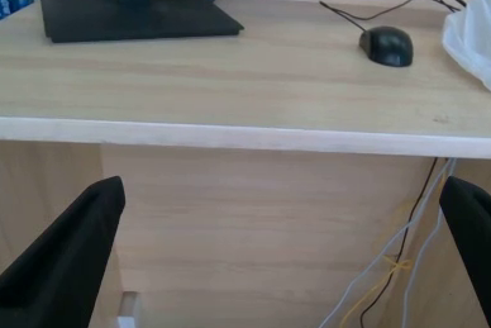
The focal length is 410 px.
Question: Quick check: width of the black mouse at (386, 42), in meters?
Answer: 0.058

